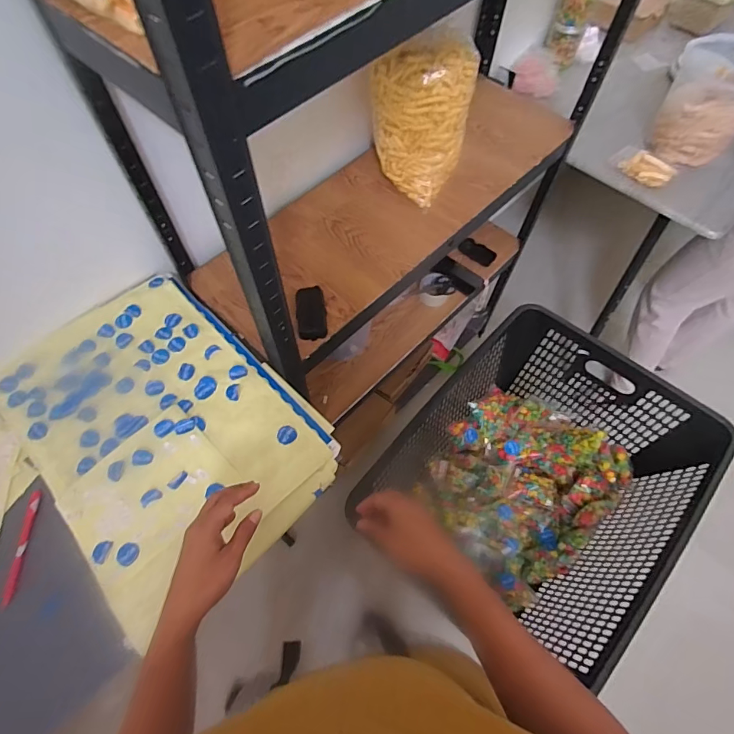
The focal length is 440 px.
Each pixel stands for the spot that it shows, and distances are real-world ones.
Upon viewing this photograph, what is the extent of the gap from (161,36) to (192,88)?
0.033 meters

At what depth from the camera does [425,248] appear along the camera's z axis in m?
0.871

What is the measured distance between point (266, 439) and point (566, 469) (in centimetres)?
64.4

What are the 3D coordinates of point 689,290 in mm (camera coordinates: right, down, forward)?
(883, -208, 1259)

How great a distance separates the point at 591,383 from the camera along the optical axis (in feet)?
2.964

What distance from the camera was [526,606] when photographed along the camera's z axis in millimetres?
838

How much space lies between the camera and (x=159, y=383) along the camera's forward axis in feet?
2.178

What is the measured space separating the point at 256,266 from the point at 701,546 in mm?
2495

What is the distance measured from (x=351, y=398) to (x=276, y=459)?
51.8cm

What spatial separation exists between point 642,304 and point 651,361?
0.199 m

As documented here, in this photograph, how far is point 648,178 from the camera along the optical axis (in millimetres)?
1069

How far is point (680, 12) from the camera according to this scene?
1.387 metres

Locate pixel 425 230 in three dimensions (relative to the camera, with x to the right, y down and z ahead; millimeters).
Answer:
(114, -267, 886)

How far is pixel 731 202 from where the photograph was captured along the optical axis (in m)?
1.009

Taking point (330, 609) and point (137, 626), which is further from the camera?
point (330, 609)

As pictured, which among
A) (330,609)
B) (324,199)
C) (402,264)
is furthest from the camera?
(330,609)

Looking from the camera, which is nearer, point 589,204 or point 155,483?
point 155,483

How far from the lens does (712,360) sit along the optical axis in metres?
1.841

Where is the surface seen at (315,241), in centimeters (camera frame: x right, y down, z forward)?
(-10.4, -25.0, 88.0)

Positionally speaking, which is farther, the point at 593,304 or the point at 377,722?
the point at 593,304

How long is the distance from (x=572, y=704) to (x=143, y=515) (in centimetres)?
52.8

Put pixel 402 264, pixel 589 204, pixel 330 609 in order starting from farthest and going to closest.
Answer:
pixel 589 204 > pixel 330 609 > pixel 402 264

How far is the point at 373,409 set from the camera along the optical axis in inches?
55.51
